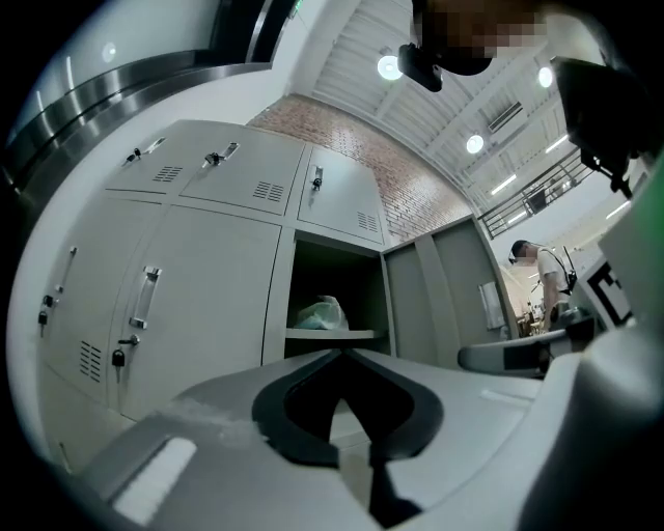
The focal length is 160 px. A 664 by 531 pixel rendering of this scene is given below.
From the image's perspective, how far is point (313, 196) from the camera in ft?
1.345

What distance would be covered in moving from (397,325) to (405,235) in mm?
1081

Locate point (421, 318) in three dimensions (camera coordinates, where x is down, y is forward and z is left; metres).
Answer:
(0.113, 0.308, -0.191)

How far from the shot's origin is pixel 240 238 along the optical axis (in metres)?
0.280

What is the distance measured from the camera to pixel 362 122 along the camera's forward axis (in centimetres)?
241.8

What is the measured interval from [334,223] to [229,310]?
0.308m

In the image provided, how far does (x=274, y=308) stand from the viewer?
259 millimetres

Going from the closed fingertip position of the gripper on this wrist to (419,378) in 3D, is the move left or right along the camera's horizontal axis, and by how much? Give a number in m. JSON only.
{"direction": "right", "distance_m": 0.033}

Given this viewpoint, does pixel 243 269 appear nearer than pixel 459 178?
Yes

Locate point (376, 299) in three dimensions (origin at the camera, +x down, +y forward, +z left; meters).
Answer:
(0.088, 0.419, -0.115)

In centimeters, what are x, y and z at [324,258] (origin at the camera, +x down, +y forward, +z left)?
(-2.4, 43.5, 2.8)

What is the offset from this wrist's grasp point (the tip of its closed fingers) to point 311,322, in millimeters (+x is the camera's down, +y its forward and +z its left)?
(80, 258, 62)

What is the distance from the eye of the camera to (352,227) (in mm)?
422

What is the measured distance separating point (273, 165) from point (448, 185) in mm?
4464

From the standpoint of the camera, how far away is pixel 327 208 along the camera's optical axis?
0.412m

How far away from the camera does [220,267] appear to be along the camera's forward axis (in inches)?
9.60

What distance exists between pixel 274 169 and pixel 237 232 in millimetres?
244

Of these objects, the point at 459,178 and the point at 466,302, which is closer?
the point at 466,302

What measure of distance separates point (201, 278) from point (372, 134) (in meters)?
3.291

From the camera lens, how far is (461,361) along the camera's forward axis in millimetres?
119

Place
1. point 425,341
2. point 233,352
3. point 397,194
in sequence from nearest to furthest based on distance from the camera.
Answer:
point 233,352, point 425,341, point 397,194

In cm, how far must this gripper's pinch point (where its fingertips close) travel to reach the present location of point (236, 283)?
22.6

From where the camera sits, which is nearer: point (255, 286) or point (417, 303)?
point (255, 286)

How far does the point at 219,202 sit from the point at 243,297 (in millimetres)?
223

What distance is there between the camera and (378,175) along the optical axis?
4.973 feet

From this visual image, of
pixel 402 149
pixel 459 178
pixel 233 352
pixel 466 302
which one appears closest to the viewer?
pixel 233 352

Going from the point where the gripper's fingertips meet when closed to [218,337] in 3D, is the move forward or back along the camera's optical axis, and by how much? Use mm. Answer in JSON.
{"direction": "forward", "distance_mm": 92}
